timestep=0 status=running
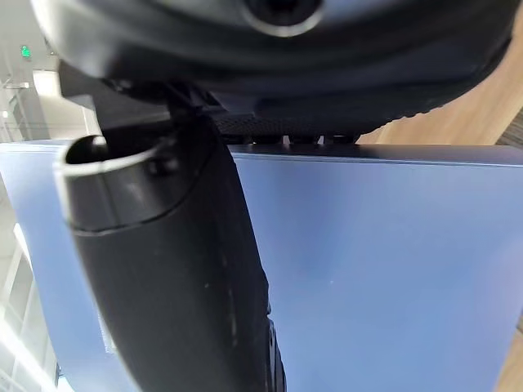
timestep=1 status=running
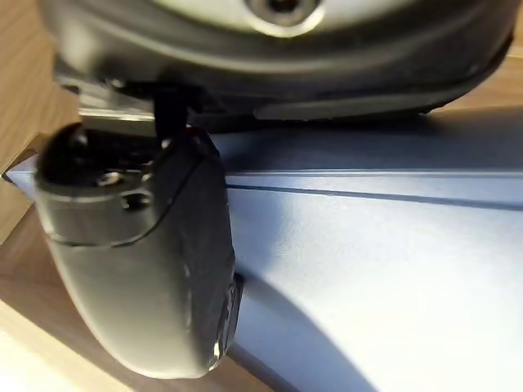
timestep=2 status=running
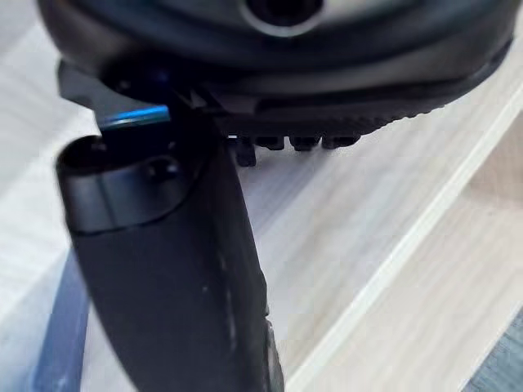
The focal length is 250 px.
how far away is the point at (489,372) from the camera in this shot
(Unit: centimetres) 37.5cm
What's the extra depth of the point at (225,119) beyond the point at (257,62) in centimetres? 2.1cm
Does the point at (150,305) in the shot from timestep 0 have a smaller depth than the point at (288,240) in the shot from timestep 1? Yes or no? yes
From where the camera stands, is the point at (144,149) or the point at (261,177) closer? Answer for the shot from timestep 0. the point at (144,149)
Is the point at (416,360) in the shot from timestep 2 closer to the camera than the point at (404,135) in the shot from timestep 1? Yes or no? no
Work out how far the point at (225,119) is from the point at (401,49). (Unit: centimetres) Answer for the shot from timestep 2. 4.1cm
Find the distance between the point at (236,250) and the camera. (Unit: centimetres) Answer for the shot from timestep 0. 6.7cm
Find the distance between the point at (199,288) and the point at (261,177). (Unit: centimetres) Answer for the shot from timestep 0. 6.4cm
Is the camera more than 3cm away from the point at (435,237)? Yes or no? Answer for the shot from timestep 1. yes
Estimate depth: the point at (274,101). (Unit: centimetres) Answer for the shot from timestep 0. 6.2cm
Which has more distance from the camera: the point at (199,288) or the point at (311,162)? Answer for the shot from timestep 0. the point at (311,162)
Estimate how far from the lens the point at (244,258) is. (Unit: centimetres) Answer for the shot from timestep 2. 6.0cm
